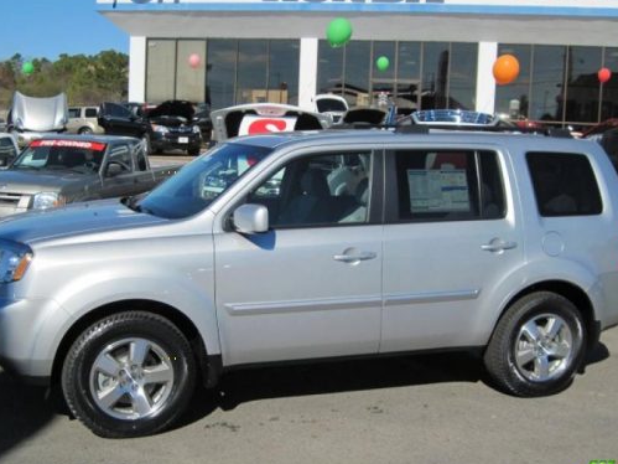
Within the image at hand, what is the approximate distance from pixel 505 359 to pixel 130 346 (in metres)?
2.45

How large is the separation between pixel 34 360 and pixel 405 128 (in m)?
2.80

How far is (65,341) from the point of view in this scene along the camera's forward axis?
4.29 metres

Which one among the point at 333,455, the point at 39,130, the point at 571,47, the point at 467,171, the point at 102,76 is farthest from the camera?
the point at 102,76

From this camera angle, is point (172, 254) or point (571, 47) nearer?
point (172, 254)

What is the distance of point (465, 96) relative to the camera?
28774mm

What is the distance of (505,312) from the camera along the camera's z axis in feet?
16.8

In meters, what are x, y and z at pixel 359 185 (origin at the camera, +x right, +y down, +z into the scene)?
(0.32, -0.29, 4.82)

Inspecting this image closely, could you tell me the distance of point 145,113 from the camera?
1023 inches

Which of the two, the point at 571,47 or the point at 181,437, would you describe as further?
the point at 571,47

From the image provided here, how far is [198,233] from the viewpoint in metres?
4.40

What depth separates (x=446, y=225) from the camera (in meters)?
4.92

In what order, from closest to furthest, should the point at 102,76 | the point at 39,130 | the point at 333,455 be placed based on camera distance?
the point at 333,455 < the point at 39,130 < the point at 102,76

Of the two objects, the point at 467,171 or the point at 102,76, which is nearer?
the point at 467,171

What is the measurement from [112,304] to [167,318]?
33 centimetres

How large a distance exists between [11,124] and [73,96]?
32.0 metres

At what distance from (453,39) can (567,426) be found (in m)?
25.3

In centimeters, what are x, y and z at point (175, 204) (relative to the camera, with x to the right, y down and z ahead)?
(-85, -18, 486)

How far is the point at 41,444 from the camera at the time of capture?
4228 mm

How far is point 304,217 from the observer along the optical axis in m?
4.68

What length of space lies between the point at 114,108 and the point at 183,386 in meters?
21.5

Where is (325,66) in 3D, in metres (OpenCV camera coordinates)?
(0.62, -6.33, 29.27)

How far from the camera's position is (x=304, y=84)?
96.0 feet
